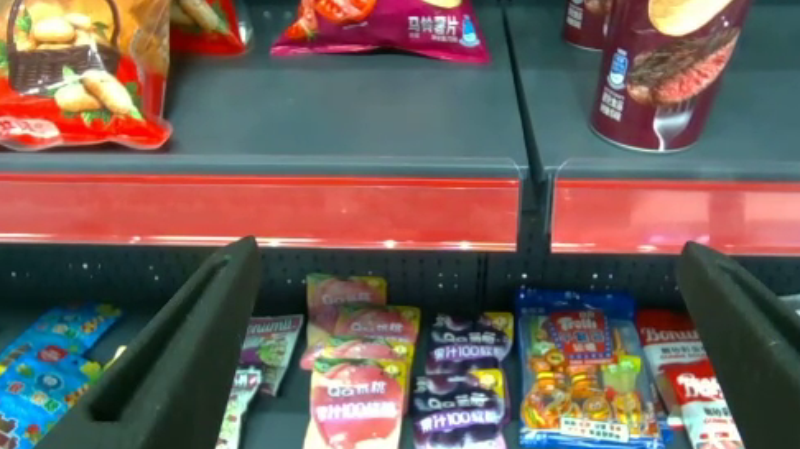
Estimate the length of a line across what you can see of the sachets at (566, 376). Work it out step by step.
Real size ≈ 15.1 cm
Edge pixels: (520, 376), (646, 376)
Size in the image = 646 − 520 = 126 px
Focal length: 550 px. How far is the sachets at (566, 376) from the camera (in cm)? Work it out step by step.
Distance = focal length × real size / size in the image = 550 × 15.1 / 126 = 65.9 cm
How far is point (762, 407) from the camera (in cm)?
9.7
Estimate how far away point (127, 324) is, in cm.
77.1
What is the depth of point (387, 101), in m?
0.367
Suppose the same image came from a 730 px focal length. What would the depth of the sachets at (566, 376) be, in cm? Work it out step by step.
Distance = focal length × real size / size in the image = 730 × 15.1 / 126 = 87.5 cm
